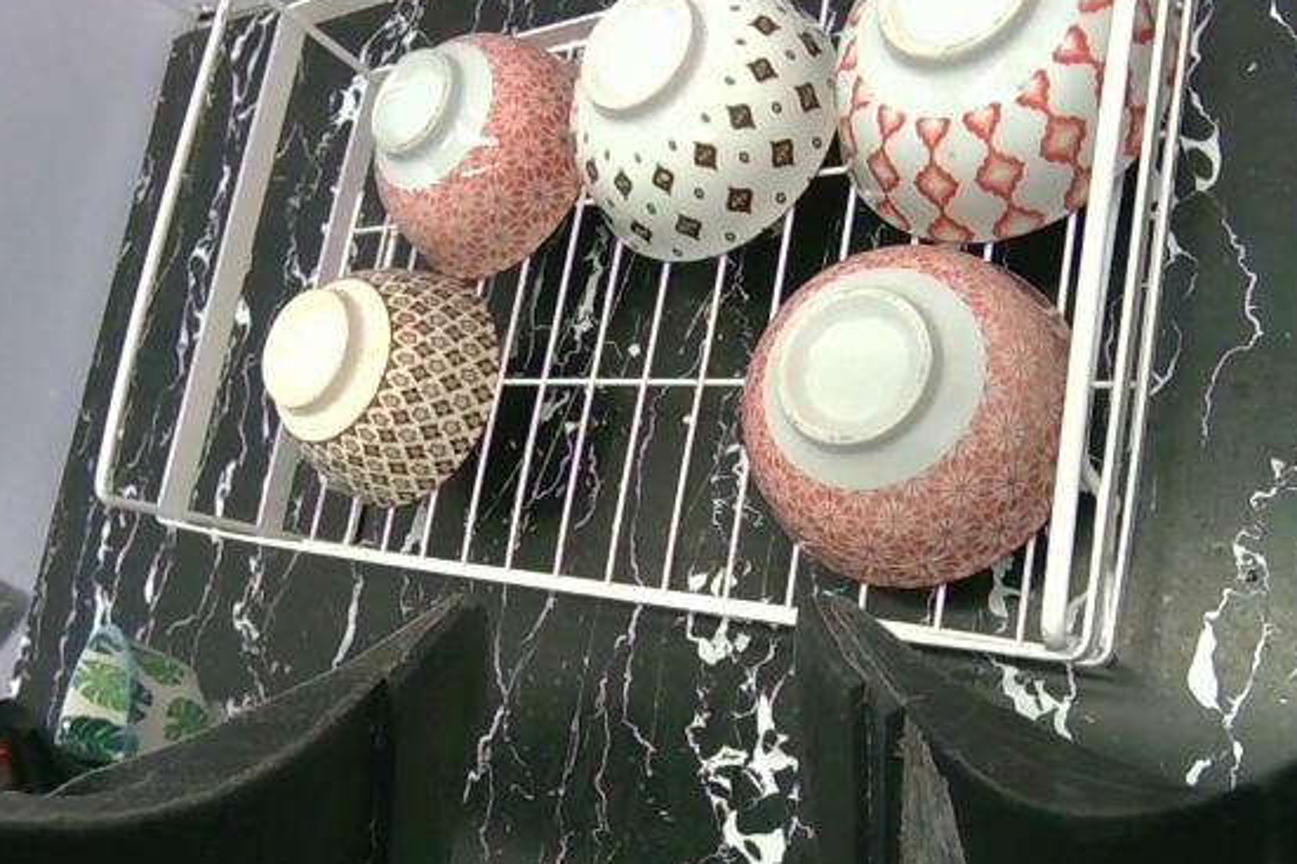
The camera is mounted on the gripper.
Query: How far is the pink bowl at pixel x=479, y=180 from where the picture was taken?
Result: ~395 millimetres
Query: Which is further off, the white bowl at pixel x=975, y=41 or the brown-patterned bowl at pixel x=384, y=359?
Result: The brown-patterned bowl
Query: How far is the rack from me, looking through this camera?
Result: ~443 millimetres
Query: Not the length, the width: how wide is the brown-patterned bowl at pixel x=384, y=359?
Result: ~98 millimetres
